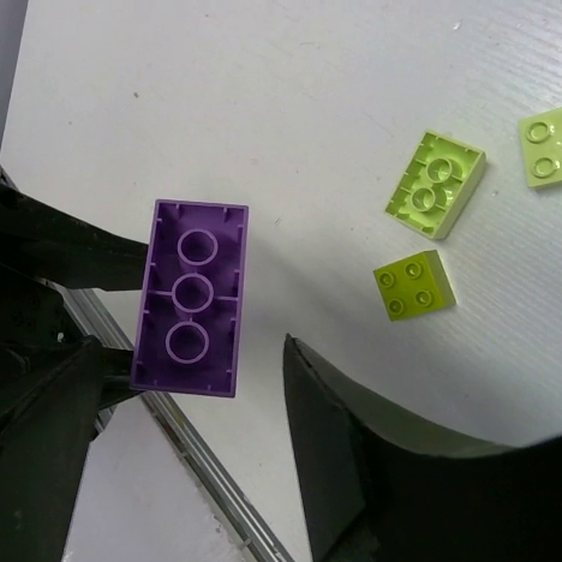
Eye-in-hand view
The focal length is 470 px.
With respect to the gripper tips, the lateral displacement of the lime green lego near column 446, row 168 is 126 mm to the right.
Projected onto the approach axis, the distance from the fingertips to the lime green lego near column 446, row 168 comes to 122 mm.
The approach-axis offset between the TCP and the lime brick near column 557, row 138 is 101 mm.
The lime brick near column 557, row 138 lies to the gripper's right.
